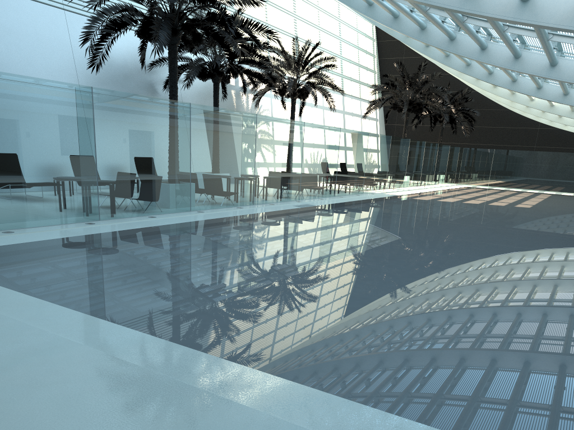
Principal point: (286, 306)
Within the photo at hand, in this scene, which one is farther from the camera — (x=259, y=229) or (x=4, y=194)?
(x=259, y=229)

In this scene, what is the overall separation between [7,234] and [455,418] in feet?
26.6

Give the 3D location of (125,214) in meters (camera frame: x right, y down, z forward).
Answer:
(-3.63, -2.06, 11.01)

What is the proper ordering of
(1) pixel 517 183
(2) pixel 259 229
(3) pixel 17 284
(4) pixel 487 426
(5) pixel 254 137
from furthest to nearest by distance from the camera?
(1) pixel 517 183
(5) pixel 254 137
(2) pixel 259 229
(3) pixel 17 284
(4) pixel 487 426

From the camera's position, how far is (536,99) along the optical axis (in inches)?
929

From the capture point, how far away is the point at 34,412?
120 inches

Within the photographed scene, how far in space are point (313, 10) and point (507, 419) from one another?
108 ft

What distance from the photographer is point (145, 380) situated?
3556 mm

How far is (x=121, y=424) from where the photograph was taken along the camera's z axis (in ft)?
9.81

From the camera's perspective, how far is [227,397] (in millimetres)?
3423

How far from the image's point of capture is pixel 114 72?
17.8 metres

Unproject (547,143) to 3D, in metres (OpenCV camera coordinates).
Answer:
(18.42, -11.53, 34.58)

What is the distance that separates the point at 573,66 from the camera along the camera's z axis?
12.8m

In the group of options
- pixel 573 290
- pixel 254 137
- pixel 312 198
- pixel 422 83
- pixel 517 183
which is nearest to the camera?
pixel 573 290

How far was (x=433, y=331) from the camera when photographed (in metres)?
5.07

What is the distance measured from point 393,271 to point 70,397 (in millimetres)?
5460

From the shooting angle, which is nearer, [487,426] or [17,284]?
[487,426]

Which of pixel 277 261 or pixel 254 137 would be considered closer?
pixel 277 261

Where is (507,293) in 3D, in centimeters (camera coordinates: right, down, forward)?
(302, -17, 672)

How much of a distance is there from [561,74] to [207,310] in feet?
41.8

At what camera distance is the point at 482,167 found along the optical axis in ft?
118

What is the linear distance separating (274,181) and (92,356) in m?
12.8

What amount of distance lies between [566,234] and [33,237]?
12.7 meters
